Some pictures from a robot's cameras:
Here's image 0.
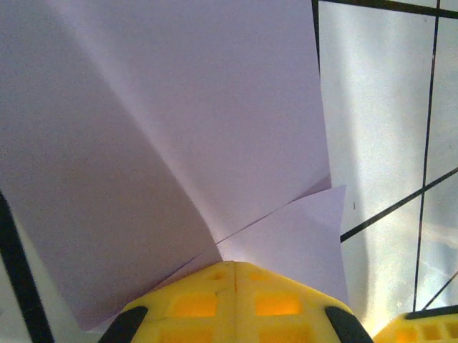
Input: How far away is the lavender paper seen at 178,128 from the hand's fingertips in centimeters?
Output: 5.1 cm
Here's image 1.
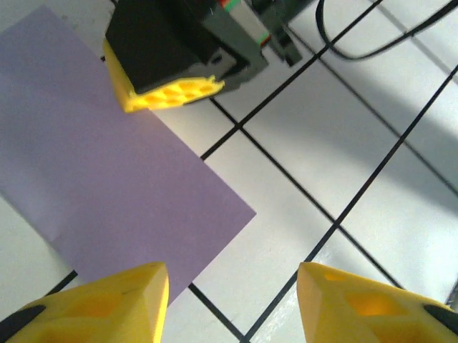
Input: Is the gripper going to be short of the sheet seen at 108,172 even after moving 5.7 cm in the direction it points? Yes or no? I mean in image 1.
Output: Yes
